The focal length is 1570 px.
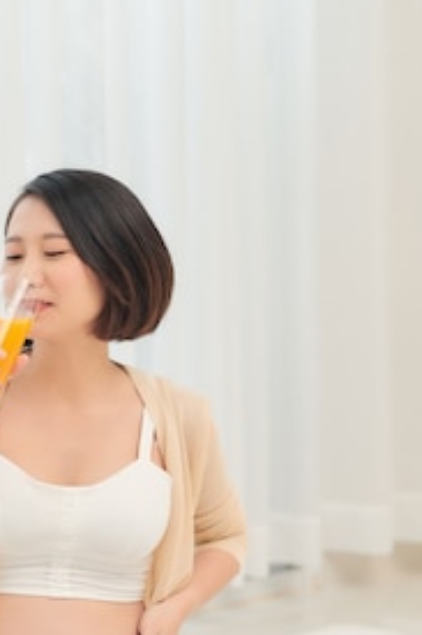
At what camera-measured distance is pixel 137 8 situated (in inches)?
124

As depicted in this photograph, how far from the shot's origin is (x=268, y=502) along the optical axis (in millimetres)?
3419

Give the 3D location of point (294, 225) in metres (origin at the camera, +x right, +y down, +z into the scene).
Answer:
(0.18, -0.20, 3.48)

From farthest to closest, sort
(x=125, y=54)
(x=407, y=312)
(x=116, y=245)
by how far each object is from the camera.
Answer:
(x=407, y=312) → (x=125, y=54) → (x=116, y=245)

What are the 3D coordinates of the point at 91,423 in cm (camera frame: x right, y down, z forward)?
(-13, 12, 173)

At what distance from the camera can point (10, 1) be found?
9.12ft

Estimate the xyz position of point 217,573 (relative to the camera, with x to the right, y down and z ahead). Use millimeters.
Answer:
(8, 293, 1787)

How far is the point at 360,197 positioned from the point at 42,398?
6.39ft

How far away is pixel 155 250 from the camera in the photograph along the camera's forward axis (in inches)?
66.6

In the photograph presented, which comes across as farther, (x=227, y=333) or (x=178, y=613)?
(x=227, y=333)

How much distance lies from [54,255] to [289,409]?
1887 millimetres

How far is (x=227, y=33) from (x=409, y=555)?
1381 mm

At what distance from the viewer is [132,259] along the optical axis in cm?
167

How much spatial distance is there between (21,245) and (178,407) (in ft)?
0.93

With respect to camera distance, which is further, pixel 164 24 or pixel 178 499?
pixel 164 24

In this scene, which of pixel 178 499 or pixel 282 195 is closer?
pixel 178 499

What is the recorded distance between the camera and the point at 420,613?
3.26 metres

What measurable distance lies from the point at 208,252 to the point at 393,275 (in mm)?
703

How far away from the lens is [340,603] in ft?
11.1

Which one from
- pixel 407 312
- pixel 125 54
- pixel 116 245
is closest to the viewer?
pixel 116 245

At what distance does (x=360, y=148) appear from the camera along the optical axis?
3.58 metres

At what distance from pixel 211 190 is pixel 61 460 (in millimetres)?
1583

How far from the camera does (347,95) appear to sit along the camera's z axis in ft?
11.8
